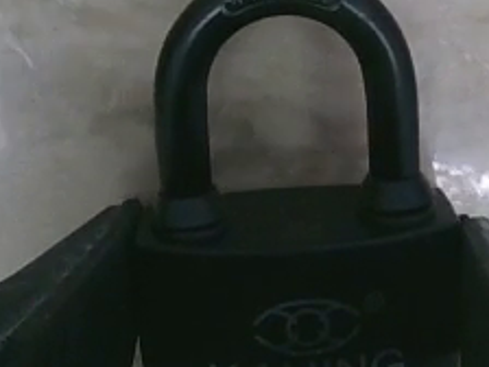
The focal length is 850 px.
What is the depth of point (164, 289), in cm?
12.7
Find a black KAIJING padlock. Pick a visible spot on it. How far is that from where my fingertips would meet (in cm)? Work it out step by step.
Where the fingertips would meet: pixel (298, 230), depth ≈ 14.8 cm
Black KAIJING padlock: pixel (295, 306), depth ≈ 12.7 cm
Forward = object depth − fingertip depth = 12.7 − 14.8 = -2.1 cm
Right of the fingertips ≈ 0.1 cm
Down from the fingertips ≈ 0.8 cm
Total distance = √(forward² + right² + down²) = √((-2.1)² + 0.1² + 0.8²) = 2.2 cm
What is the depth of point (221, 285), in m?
0.126
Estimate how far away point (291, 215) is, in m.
0.137
